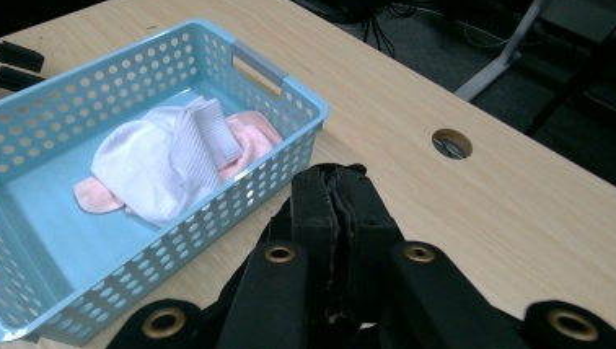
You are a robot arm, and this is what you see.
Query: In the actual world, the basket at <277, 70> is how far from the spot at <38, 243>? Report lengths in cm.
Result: 27.7
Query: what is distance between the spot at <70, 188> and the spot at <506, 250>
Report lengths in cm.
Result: 44.0
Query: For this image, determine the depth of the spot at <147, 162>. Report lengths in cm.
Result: 35.2
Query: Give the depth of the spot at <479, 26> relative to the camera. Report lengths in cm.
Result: 174.3
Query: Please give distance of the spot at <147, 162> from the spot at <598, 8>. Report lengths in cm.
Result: 160.5
